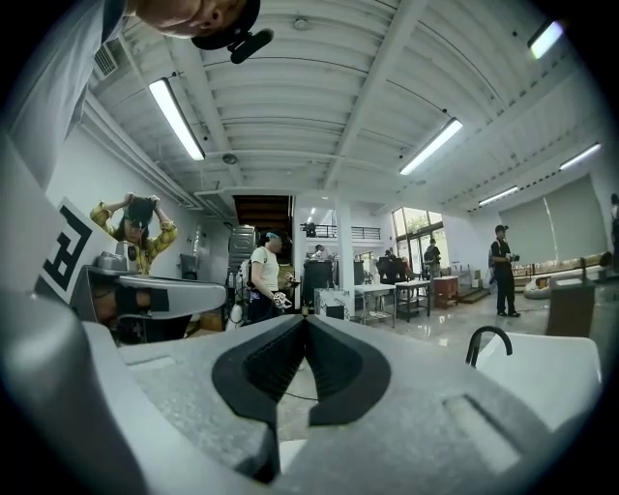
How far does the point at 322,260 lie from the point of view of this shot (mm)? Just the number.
3113
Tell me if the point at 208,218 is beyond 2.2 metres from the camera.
yes
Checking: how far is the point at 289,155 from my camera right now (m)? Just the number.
2.113
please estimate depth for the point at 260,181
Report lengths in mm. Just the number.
2671
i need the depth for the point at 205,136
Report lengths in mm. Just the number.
1528
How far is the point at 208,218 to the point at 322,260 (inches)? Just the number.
148.0
